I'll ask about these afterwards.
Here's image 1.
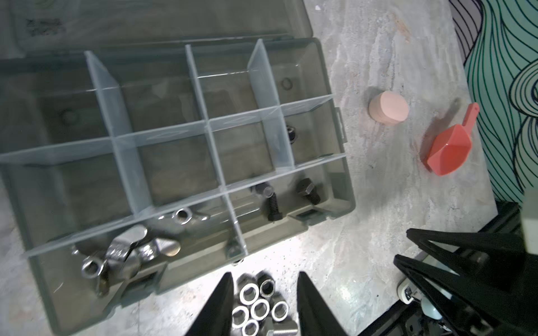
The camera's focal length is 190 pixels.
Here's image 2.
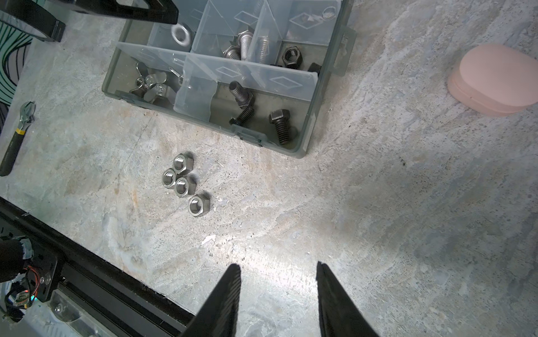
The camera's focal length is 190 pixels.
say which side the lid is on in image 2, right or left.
Right.

